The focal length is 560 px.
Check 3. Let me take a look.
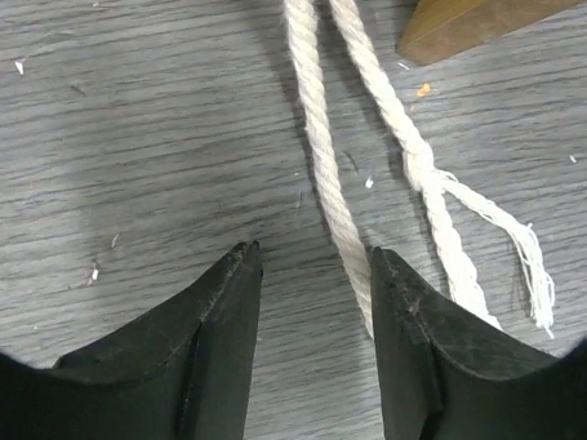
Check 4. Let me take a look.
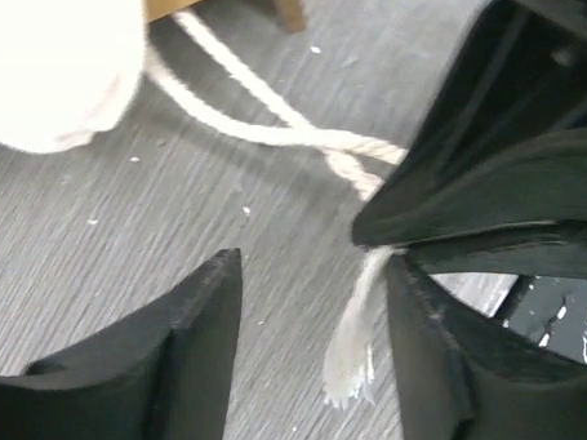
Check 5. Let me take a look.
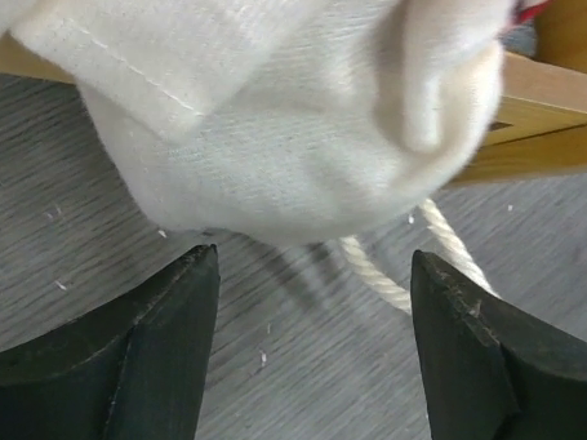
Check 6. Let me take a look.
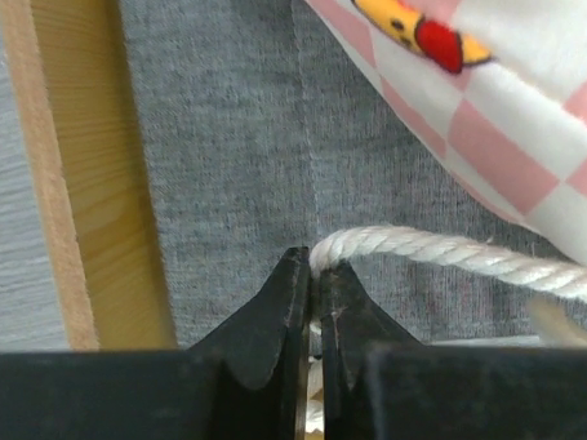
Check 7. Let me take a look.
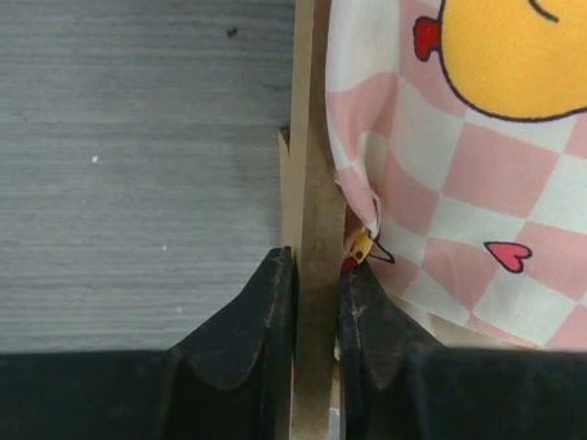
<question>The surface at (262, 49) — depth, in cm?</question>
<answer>21.0cm.</answer>
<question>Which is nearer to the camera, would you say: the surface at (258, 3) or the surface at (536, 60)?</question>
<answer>The surface at (536, 60).</answer>
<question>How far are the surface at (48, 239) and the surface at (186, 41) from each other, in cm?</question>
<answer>10.0cm.</answer>
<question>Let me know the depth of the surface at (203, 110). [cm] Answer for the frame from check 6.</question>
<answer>16.2cm.</answer>
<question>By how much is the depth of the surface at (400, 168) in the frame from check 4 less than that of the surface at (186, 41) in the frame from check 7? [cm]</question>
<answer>4.8cm.</answer>
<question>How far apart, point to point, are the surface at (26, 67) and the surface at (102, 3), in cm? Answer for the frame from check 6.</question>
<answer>3.9cm.</answer>
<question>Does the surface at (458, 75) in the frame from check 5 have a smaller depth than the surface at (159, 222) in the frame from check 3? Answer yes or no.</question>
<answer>Yes.</answer>
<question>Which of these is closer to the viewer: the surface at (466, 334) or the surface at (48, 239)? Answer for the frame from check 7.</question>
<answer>The surface at (466, 334).</answer>
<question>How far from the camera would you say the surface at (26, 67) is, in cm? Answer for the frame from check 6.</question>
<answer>13.7cm.</answer>
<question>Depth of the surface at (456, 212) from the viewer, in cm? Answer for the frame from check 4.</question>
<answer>11.9cm.</answer>
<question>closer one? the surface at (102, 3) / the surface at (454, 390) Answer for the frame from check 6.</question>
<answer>The surface at (454, 390).</answer>
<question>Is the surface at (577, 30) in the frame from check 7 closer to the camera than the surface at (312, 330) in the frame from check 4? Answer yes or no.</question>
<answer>Yes.</answer>
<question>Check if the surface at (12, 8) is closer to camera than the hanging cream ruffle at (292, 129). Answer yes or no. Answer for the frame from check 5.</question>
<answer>Yes.</answer>
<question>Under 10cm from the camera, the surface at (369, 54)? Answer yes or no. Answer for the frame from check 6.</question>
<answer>Yes.</answer>
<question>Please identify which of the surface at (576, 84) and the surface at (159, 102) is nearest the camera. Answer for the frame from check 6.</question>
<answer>The surface at (576, 84).</answer>
